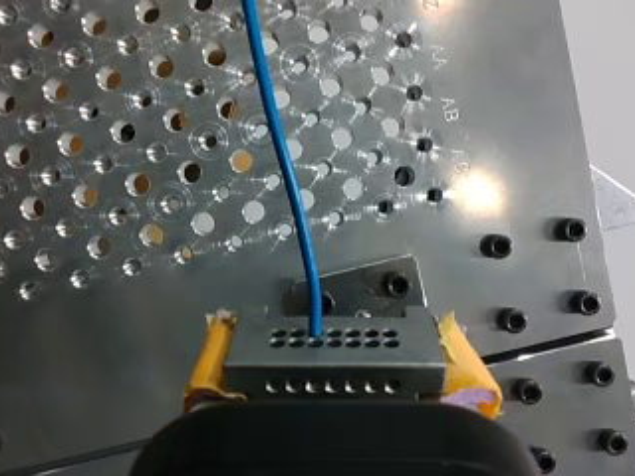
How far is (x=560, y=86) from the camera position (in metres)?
0.23

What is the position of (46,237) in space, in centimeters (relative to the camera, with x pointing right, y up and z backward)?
(-10.2, 0.0, -22.8)

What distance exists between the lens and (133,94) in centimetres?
22.5

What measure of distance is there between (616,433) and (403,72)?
0.17 metres

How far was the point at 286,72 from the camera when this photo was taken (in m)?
0.23

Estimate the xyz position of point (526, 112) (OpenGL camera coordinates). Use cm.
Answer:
(8.1, 4.9, -23.2)

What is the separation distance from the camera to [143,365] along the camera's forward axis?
23.3cm

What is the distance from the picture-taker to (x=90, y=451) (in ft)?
0.77

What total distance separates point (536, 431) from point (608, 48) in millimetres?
161

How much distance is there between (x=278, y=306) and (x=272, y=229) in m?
0.03

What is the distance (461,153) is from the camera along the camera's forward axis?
0.23 m

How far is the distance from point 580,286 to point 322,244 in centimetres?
10.4

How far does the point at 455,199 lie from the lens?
233 millimetres

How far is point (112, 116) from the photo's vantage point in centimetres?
22.5

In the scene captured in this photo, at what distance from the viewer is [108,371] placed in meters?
0.23

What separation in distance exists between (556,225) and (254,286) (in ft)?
0.40

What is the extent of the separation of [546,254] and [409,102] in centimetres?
8.1

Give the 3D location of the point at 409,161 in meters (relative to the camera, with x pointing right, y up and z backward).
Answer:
(0.036, 0.029, -0.231)
